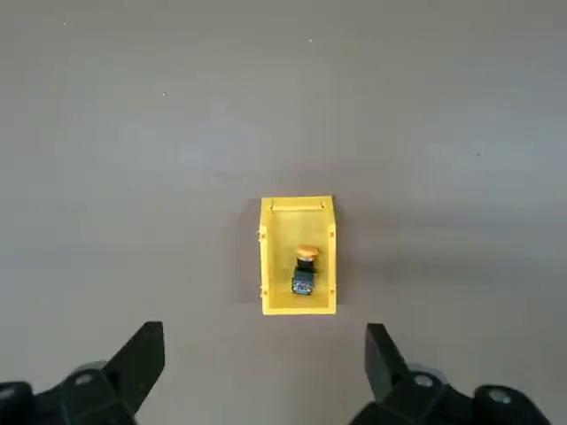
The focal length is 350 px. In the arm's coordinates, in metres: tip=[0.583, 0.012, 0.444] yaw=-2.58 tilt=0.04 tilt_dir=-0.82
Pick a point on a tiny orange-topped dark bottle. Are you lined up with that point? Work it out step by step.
Tiny orange-topped dark bottle: at (303, 270)
Spot straight below the gripper: (286, 224)
Error right in the picture ≈ 0.028 m
Error up in the picture ≈ -0.077 m
Picture right, in the arm's axes = (cos(yaw), sin(yaw)) = (cos(-2.58), sin(-2.58)) = (-0.846, -0.533)
Picture up, in the arm's axes = (-sin(yaw), cos(yaw)) = (0.533, -0.846)
Move = error right × picture right + error up × picture up = 0.028 × (-0.846, -0.533) + (-0.077) × (0.533, -0.846) = (-0.065, 0.050) m
Goal = tip + move = (0.583, 0.012) + (-0.065, 0.050) = (0.518, 0.062) m
Length of the move = √((-0.065)² + 0.050²) = 0.082 m
Lined up (within 0.02 m)? 0.082 ≥ 0.02, so no
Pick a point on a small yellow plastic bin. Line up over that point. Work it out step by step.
Small yellow plastic bin: at (299, 305)
Spot straight below the gripper: (286, 224)
Error right in the picture ≈ 0.020 m
Error up in the picture ≈ -0.127 m
Picture right, in the arm's axes = (cos(yaw), sin(yaw)) = (cos(-2.58), sin(-2.58)) = (-0.846, -0.533)
Picture up, in the arm's axes = (-sin(yaw), cos(yaw)) = (0.533, -0.846)
Move = error right × picture right + error up × picture up = 0.020 × (-0.846, -0.533) + (-0.127) × (0.533, -0.846) = (-0.085, 0.097) m
Goal = tip + move = (0.583, 0.012) + (-0.085, 0.097) = (0.498, 0.109) m
Length of the move = √((-0.085)² + 0.097²) = 0.129 m
Lined up before moving (within 0.02 m)? 0.129 ≥ 0.02, so no
